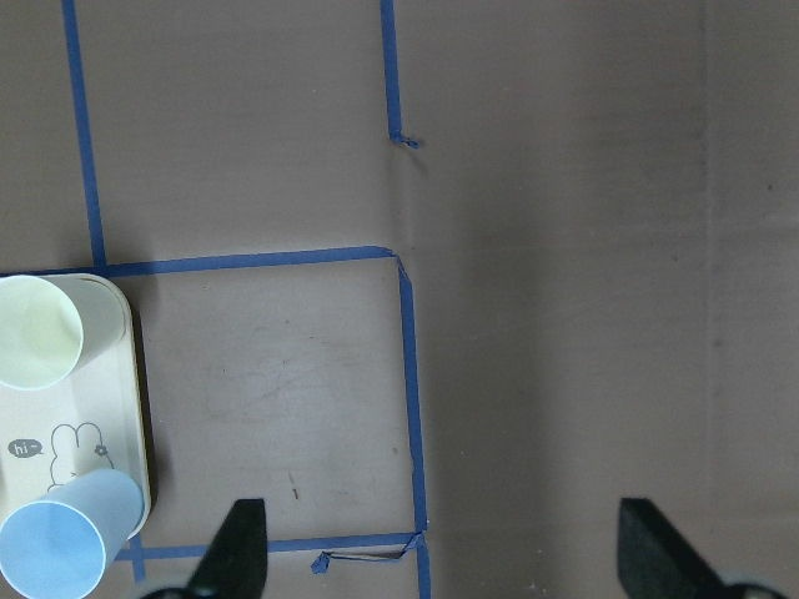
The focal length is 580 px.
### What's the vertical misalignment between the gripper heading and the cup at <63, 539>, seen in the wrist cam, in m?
0.161 meters down

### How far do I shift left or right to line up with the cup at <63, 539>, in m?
0.280 meters to the left

